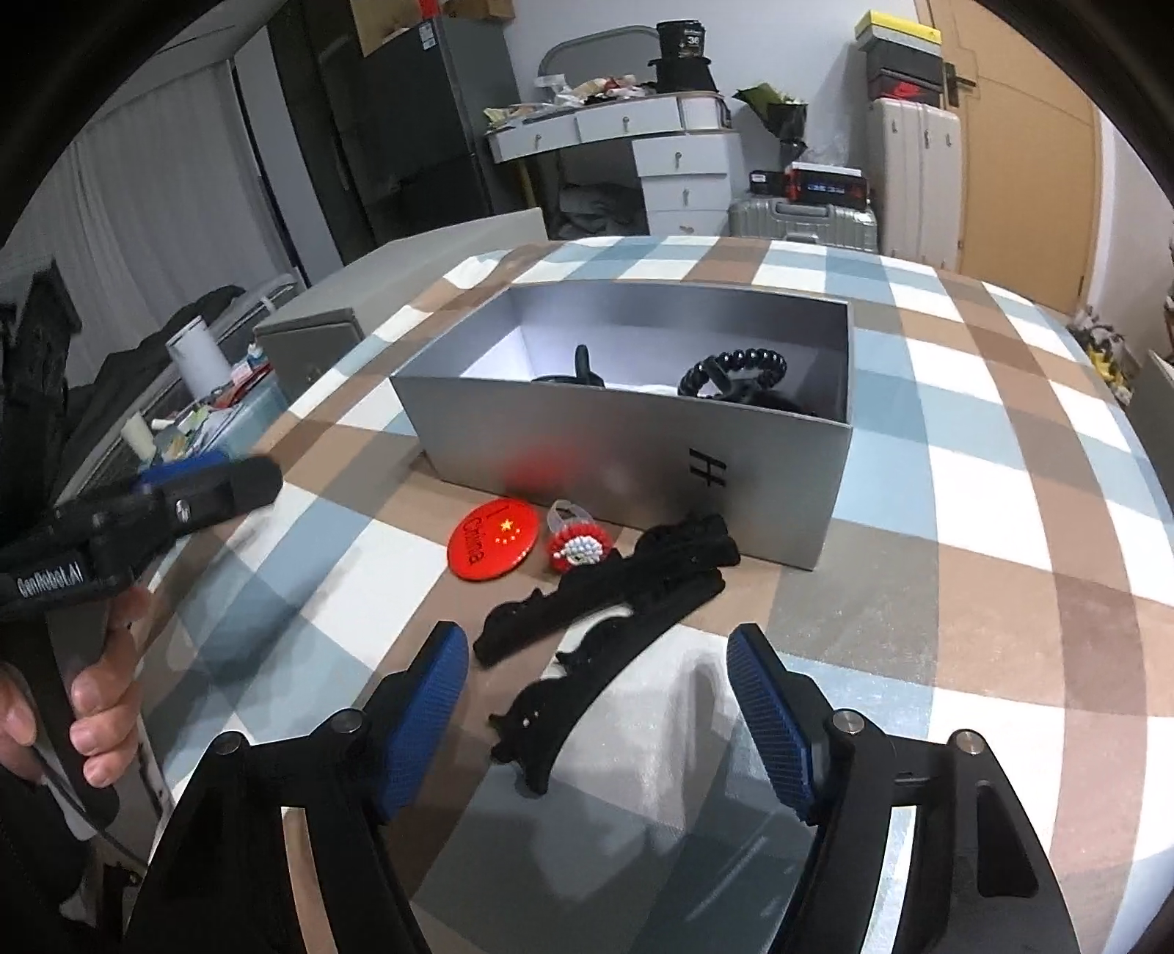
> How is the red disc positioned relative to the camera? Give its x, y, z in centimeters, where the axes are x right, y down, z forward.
[-4.3, 1.1, 18.0]
